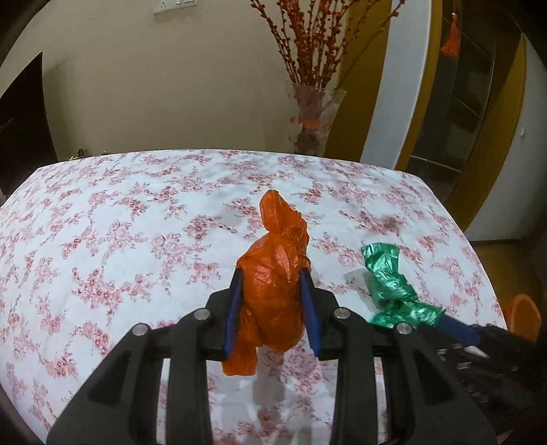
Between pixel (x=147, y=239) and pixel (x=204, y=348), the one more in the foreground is pixel (x=204, y=348).
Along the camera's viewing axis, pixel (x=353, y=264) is 21.6 centimeters out.
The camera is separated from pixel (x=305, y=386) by 12.3 centimeters.
